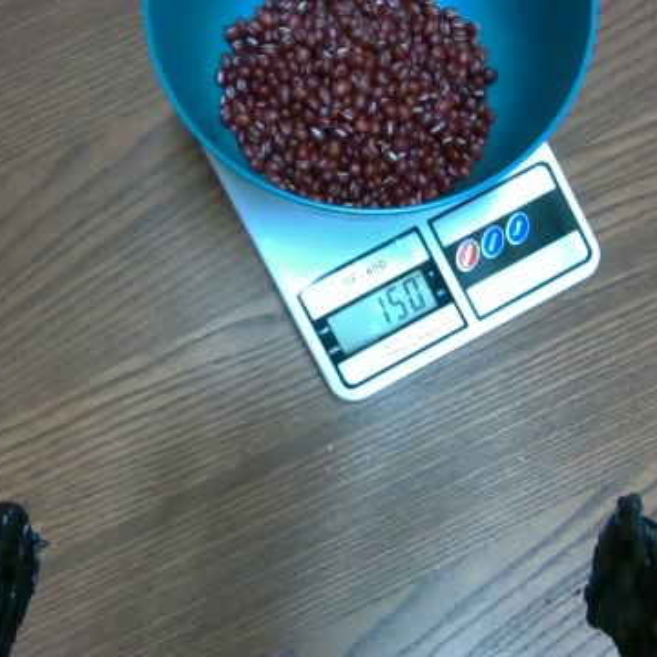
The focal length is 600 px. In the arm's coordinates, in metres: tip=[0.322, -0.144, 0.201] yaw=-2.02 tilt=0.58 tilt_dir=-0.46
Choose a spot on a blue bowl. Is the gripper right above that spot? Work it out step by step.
Blue bowl: at (539, 33)
Spot straight below the gripper: (317, 446)
Offset right in the picture ~ 0.090 m
Offset up in the picture ~ 0.178 m
Picture right, in the arm's axes = (cos(yaw), sin(yaw)) = (cos(-2.02), sin(-2.02)) = (-0.434, -0.901)
Picture up, in the arm's axes = (-sin(yaw), cos(yaw)) = (0.901, -0.434)
Move = offset right * picture right + offset up * picture up = 0.090 * (-0.434, -0.901) + 0.178 * (0.901, -0.434) = (0.121, -0.158) m
Target = tip + move = (0.322, -0.144) + (0.121, -0.158) = (0.443, -0.302) m
Distance to move = sqrt(0.121**2 + (-0.158)**2) = 0.199 m
Lined up (within 0.02 m)? 0.199 >= 0.02, so no
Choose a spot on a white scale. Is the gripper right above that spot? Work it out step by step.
White scale: at (402, 283)
Spot straight below the gripper: (317, 446)
Offset right in the picture ~ 0.040 m
Offset up in the picture ~ 0.080 m
Picture right, in the arm's axes = (cos(yaw), sin(yaw)) = (cos(-2.02), sin(-2.02)) = (-0.434, -0.901)
Picture up, in the arm's axes = (-sin(yaw), cos(yaw)) = (0.901, -0.434)
Move = offset right * picture right + offset up * picture up = 0.040 * (-0.434, -0.901) + 0.080 * (0.901, -0.434) = (0.055, -0.071) m
Target = tip + move = (0.322, -0.144) + (0.055, -0.071) = (0.377, -0.215) m
Distance to move = sqrt(0.055**2 + (-0.071)**2) = 0.090 m
Lined up (within 0.02 m)? 0.090 >= 0.02, so no
